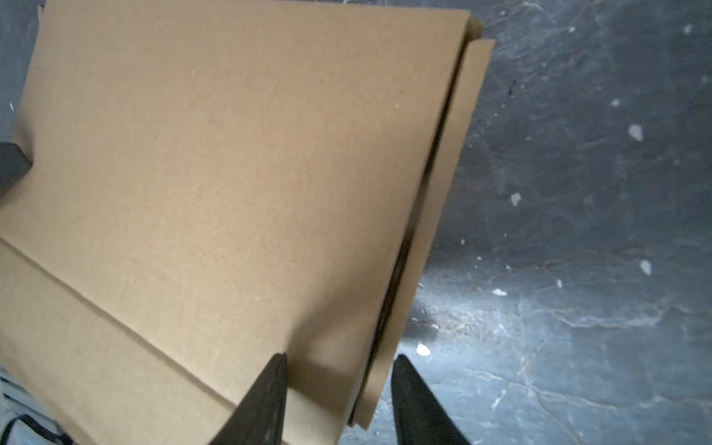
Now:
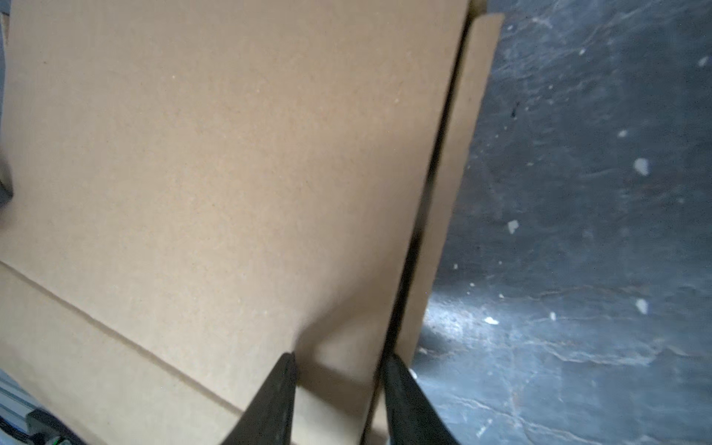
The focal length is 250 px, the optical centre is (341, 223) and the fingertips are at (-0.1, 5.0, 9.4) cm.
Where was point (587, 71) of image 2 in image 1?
[578, 47]
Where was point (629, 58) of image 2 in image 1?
[617, 32]
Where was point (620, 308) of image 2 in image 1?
[625, 271]
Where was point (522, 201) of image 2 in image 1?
[523, 174]
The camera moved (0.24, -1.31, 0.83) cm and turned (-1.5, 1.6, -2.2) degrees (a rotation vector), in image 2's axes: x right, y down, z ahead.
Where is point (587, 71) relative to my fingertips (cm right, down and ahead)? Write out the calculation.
Match in image 1: (578, 47)
Lens distortion: small, but non-square pixels can throw off triangulation
Depth ≈ 10.6 cm
Right of the camera ≈ 10.5 cm
Down from the camera ≈ -6.1 cm
Offset = (right, down, depth) - fingertips = (10.5, -6.1, 10.6) - (-0.1, 5.0, 9.4) = (10.6, -11.1, 1.2) cm
Between the fingers? no
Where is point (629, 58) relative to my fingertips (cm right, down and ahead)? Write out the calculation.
Match in image 1: (617, 32)
Lens distortion: small, but non-square pixels can throw off triangulation
Depth ≈ 10.1 cm
Right of the camera ≈ 11.7 cm
Down from the camera ≈ -6.2 cm
Offset = (right, down, depth) - fingertips = (11.7, -6.2, 10.1) - (-0.1, 5.0, 9.4) = (11.8, -11.2, 0.7) cm
Between the fingers? no
